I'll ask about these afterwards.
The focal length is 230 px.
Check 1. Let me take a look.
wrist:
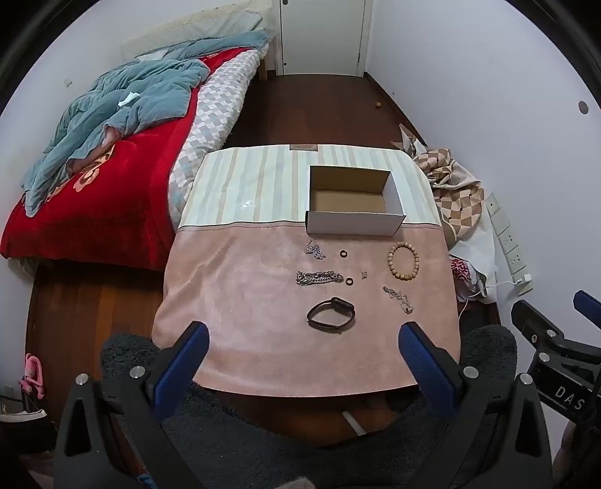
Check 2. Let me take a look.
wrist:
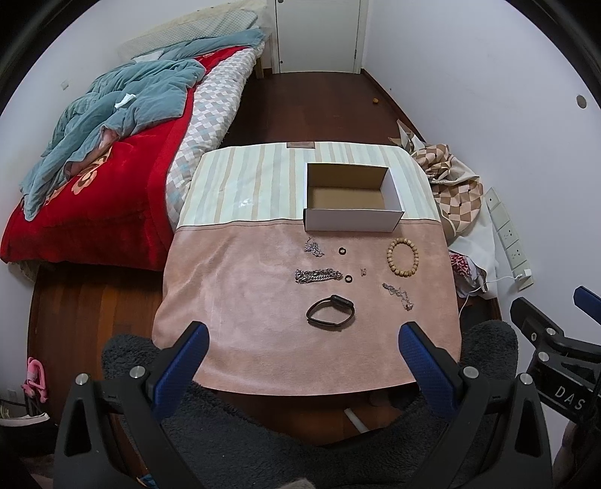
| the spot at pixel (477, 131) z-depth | 27.5 in |
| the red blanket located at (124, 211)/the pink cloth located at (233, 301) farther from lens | the red blanket |
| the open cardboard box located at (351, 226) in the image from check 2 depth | 16.7 in |
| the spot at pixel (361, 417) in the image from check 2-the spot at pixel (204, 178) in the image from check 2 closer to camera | the spot at pixel (204, 178) in the image from check 2 |
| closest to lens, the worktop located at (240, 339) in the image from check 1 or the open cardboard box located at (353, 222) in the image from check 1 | the worktop |
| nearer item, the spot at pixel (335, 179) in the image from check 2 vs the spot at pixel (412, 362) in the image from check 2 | the spot at pixel (412, 362) in the image from check 2 |
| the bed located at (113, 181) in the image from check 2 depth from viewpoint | 17.9 in |
